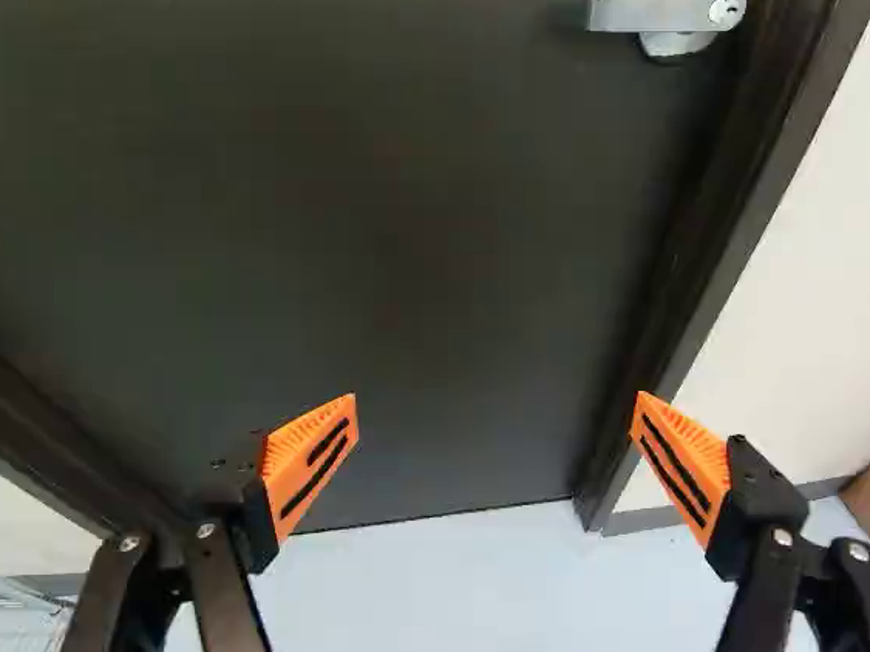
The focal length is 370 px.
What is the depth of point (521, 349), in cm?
57.5
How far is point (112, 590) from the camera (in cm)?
8.7
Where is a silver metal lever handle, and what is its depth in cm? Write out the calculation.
Pixel: (683, 10)
Edges: (589, 9), (745, 9)
Size in pixels = 745 - 589 = 156 px
True size ≈ 12.0 cm
Depth = focal length · true size / size in pixels = 370 · 12.0 / 156 = 28.5 cm
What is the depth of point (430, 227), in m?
0.435
